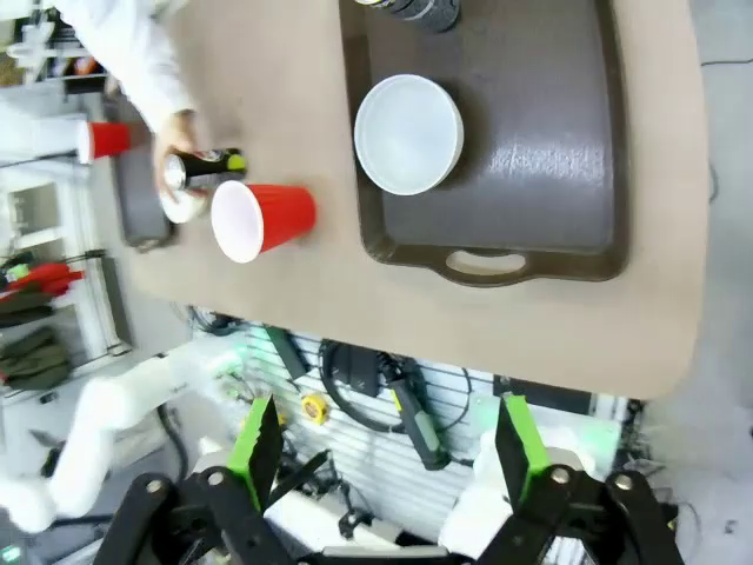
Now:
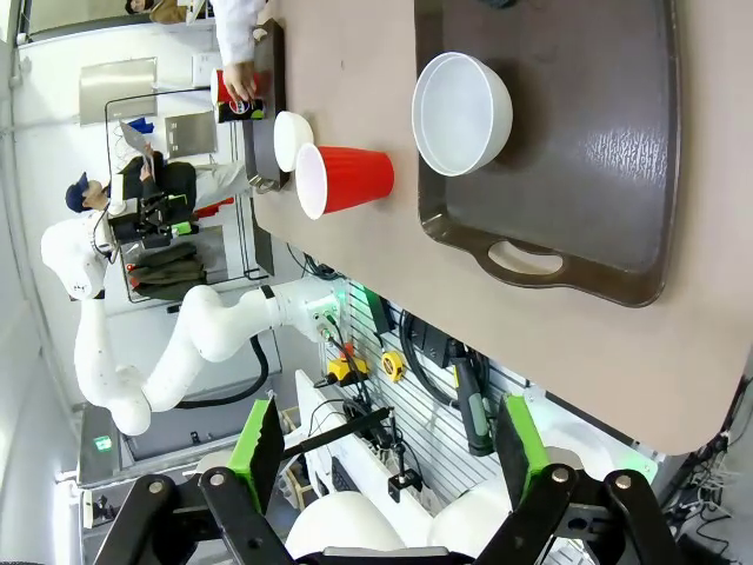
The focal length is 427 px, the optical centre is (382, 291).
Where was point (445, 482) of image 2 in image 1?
[398, 508]
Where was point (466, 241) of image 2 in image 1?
[418, 258]
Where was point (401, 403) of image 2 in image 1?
[331, 444]
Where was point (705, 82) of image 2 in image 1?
[639, 89]
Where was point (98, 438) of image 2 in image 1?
[4, 549]
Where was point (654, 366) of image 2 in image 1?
[625, 328]
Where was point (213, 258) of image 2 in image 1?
[72, 339]
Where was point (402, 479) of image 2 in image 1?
[352, 518]
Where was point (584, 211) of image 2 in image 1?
[539, 210]
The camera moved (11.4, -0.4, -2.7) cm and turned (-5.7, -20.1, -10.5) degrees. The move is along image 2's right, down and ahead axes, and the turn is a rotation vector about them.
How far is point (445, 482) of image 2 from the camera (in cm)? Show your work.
In image 1: (398, 508)
Lens distortion: too large to triangulate
Estimated depth ≈ 87.8 cm
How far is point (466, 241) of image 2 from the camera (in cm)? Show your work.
In image 1: (418, 258)
Lens distortion: small
Corrected for the turn = (418, 258) rotated by (5.7, 20.1, 10.5) degrees = (592, 232)
Shift in x = 592 − 466 = 126 px
Pixels from centre = 592 − 382 = 210 px
Depth = (focal length × move right − pixels from centre × move ahead) / shift = (427 × 11.4 − 210 × (-2.7)) / 126 = (4867.8 − (-567)) / 126 = 5434.8 / 126 = 43.1 cm
